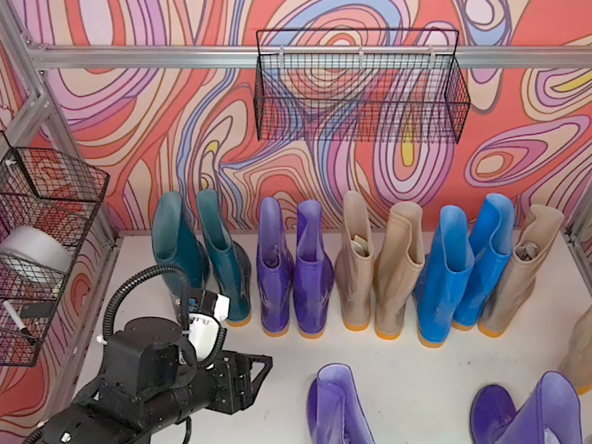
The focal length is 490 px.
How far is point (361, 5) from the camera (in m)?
0.881
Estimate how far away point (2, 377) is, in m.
0.859
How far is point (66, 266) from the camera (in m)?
0.729
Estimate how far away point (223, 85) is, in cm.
97.6
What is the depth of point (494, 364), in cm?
99.8
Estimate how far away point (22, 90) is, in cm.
92.3
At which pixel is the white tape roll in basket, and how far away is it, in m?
(28, 243), 0.756 m
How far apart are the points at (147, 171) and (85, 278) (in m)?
0.299
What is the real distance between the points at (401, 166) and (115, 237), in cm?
73.2
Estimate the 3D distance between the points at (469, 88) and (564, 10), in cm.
20.5
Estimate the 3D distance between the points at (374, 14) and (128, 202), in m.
0.709
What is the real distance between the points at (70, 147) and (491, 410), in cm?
99.9
